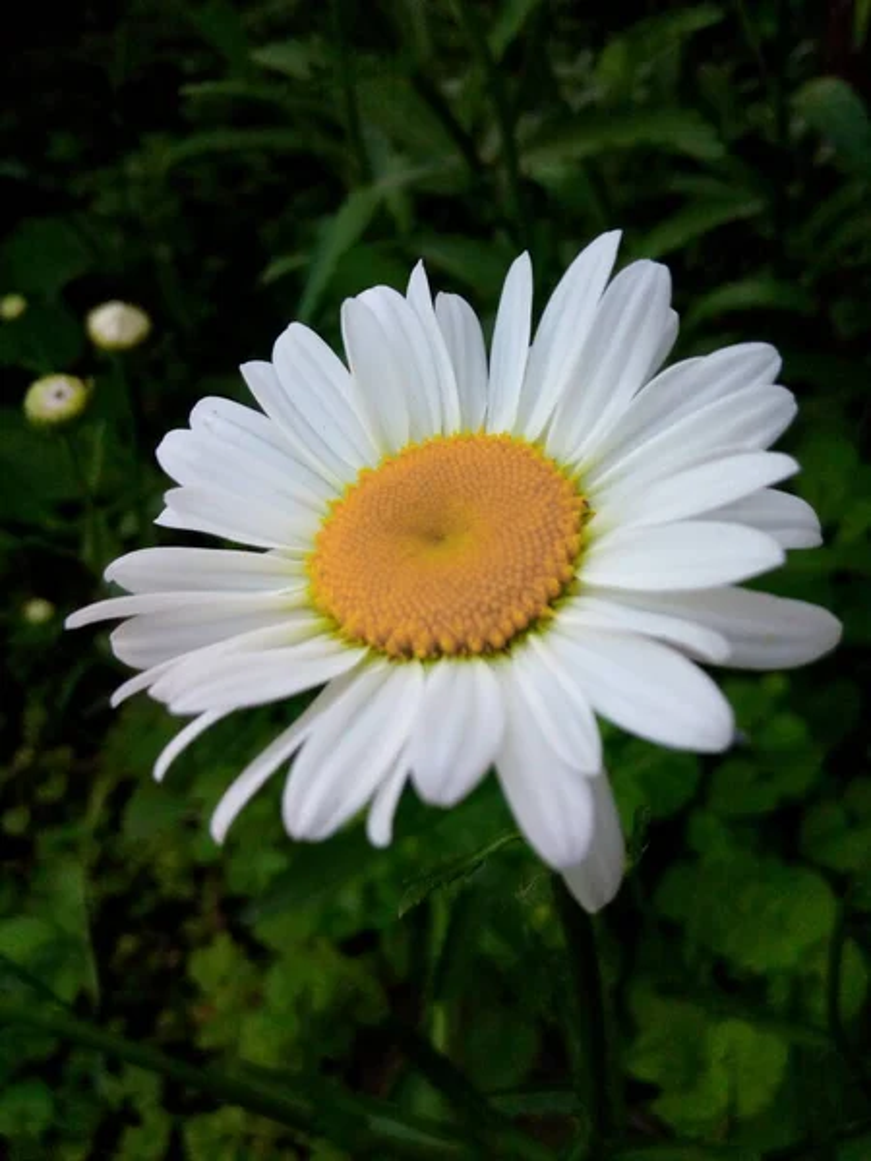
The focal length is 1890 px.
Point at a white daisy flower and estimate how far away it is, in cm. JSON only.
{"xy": [475, 554], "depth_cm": 14.7}
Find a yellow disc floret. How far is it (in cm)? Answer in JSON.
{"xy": [448, 548], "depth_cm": 14.9}
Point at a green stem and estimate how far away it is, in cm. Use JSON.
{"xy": [585, 1022], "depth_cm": 15.4}
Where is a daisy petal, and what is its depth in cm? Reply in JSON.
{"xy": [182, 604], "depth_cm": 14.3}
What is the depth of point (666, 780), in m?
0.215
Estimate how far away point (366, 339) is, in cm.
15.8
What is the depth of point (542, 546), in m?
0.145
